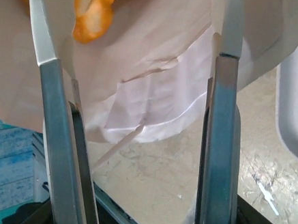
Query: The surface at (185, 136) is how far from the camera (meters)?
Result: The z-distance from the camera to the surface at (185, 136) is 0.306 m.
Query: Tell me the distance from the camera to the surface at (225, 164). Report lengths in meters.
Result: The camera sees the surface at (225, 164) at a depth of 0.072 m.
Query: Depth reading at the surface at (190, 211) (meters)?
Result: Relative to the camera, the surface at (190, 211) sits at a depth of 0.312 m.
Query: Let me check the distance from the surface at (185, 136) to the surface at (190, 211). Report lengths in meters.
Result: The distance from the surface at (185, 136) to the surface at (190, 211) is 0.088 m.
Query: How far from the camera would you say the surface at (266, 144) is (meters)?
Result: The depth of the surface at (266, 144) is 0.236 m.
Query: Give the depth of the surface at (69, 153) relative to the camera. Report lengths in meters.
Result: The camera sees the surface at (69, 153) at a depth of 0.075 m.
